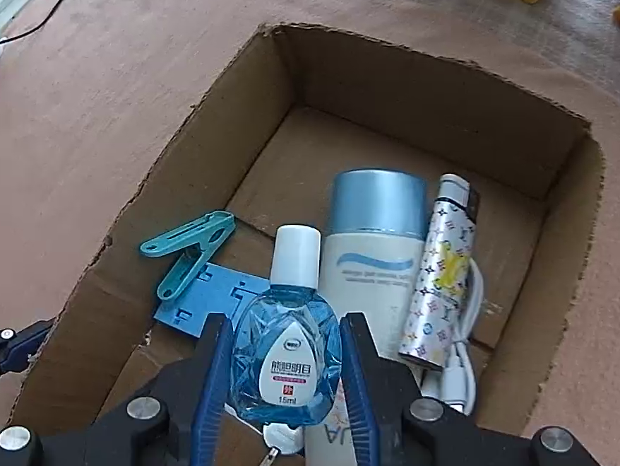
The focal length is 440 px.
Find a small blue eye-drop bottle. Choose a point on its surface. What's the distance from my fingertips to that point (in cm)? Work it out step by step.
Where the fingertips would meet: pixel (287, 334), depth ~ 12.9 cm
Small blue eye-drop bottle: pixel (287, 340), depth ~ 10.7 cm
Ahead = object depth - fingertip depth = 10.7 - 12.9 = -2.2 cm
Right of the fingertips ~ 0.0 cm
Down from the fingertips ~ -0.5 cm
Distance = sqrt(ahead**2 + right**2 + down**2) = sqrt((-2.2)**2 + 0.0**2 + (-0.5)**2) = 2.3 cm
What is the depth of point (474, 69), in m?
0.162
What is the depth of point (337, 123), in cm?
23.8
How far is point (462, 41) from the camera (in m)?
0.248
